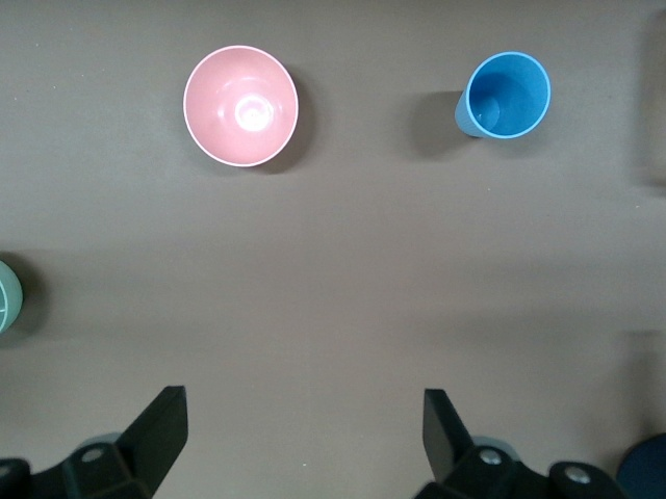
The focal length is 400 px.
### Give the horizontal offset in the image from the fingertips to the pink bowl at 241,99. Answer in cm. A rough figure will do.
10 cm to the left

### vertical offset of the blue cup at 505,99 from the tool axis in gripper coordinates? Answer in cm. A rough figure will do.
20 cm up

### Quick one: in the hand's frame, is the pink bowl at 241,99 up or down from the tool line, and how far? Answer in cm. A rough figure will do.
21 cm up

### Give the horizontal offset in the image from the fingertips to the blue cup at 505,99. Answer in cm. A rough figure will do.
22 cm to the right

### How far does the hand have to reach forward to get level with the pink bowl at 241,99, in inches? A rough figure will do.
15 in

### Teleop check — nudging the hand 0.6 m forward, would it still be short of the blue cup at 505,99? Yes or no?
no

